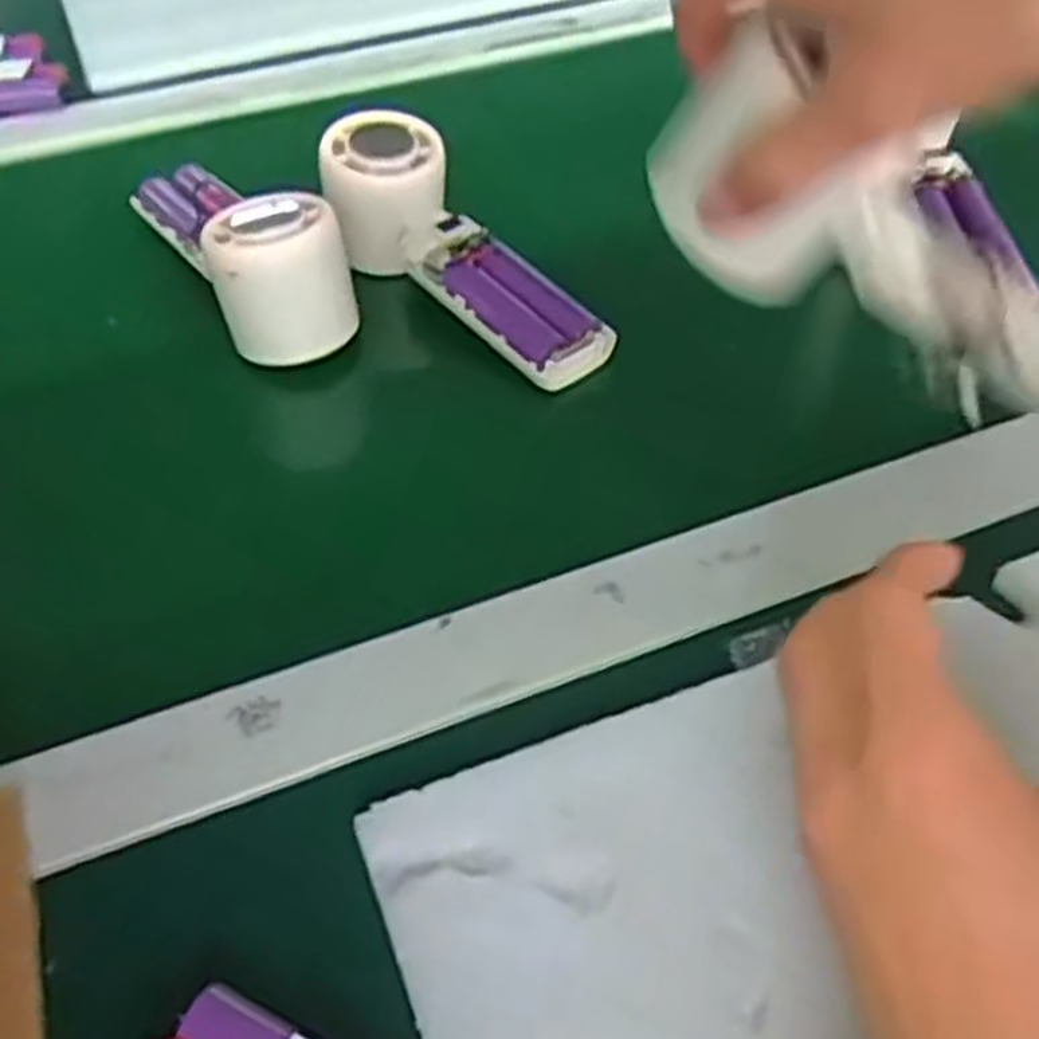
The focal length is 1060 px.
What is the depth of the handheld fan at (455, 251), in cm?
47.7
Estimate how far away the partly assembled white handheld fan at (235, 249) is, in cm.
48.2
